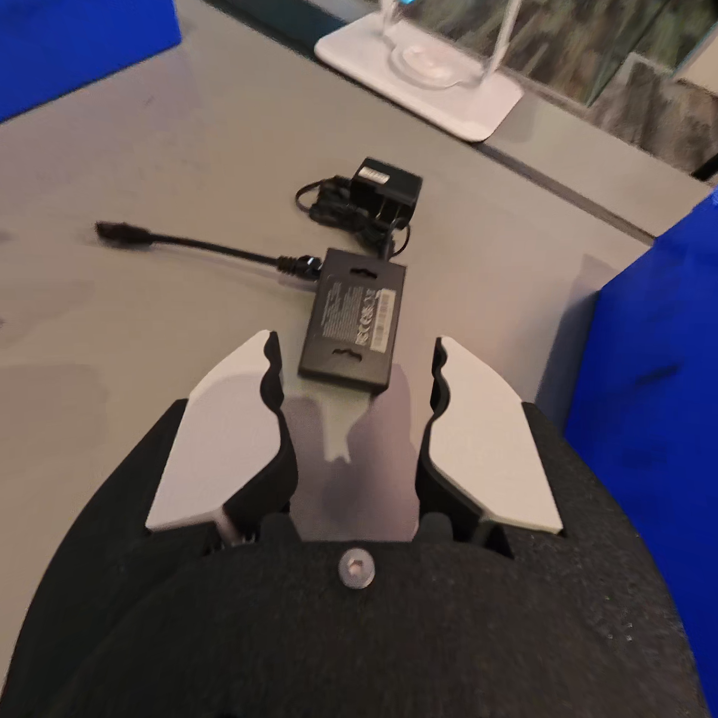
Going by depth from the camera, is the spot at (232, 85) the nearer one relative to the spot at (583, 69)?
yes

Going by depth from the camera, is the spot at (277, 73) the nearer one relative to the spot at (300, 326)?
no

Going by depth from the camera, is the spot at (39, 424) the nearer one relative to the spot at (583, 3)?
yes

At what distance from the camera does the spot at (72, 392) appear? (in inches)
6.5 in

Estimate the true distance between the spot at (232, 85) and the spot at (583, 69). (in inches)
127.9 in

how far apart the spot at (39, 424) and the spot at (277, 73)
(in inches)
14.8 in

